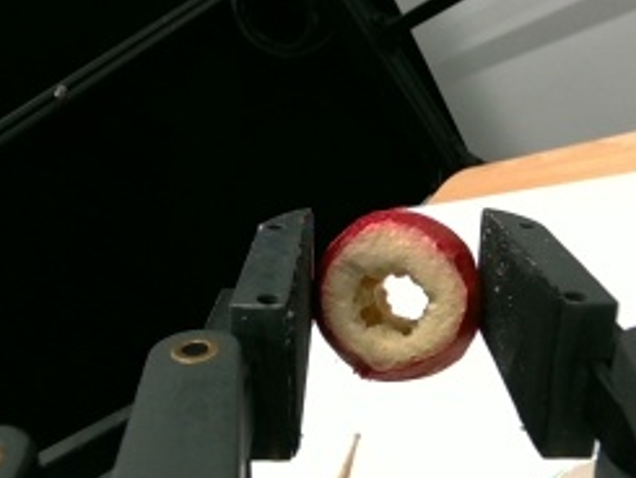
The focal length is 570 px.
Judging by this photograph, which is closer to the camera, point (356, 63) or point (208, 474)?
point (208, 474)

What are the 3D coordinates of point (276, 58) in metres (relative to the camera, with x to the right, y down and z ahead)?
(-0.098, -0.431, 1.339)

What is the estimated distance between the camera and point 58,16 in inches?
43.32

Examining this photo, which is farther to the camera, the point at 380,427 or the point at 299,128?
the point at 299,128

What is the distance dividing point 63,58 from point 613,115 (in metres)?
1.307

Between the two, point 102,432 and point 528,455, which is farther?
point 528,455

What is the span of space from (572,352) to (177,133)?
122.0 cm

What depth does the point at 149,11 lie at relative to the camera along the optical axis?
1191 millimetres

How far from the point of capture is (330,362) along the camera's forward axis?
1.489ft

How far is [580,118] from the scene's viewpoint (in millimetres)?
1485

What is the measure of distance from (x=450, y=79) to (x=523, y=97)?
0.229m

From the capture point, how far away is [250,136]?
1.301m

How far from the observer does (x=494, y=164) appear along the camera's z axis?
0.586 metres

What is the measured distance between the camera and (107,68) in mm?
1138

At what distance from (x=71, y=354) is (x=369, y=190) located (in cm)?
77.7

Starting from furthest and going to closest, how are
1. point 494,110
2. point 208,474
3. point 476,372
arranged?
point 494,110 > point 476,372 > point 208,474

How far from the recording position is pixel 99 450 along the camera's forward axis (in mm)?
66

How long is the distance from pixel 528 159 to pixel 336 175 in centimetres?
87.9

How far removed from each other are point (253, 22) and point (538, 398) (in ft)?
4.446

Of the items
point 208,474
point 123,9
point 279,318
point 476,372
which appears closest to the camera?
point 208,474

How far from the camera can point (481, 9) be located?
58.54 inches

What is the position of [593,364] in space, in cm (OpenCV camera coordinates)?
(3.5, 1.6, 7.1)

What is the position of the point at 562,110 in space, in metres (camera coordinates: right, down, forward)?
(0.673, -0.355, 1.507)
